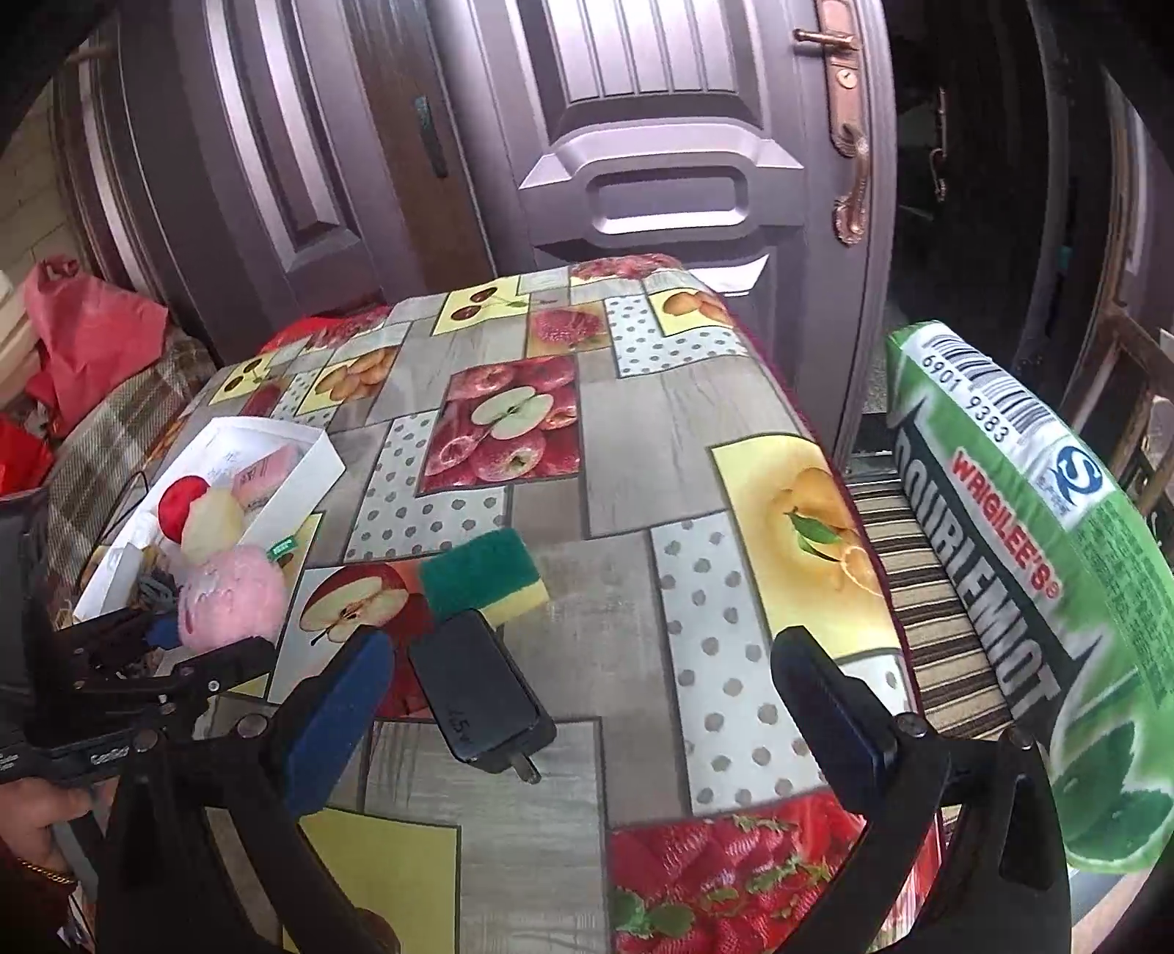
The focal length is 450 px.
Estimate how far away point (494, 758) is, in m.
0.161
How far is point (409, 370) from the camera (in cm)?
44.8
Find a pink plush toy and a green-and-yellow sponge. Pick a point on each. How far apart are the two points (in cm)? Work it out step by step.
Pink plush toy: pixel (234, 597), depth ≈ 15.1 cm
Green-and-yellow sponge: pixel (486, 574), depth ≈ 22.3 cm
Gap in the image plane ≈ 10.4 cm
Depth gap = 22.3 - 15.1 = 7.2 cm
Total distance = sqrt(gap in the image plane^2 + depth gap^2) = sqrt(10.4^2 + 7.2^2) = 12.6 cm
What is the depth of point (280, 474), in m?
0.314
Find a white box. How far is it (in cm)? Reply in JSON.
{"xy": [226, 445], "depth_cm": 41.5}
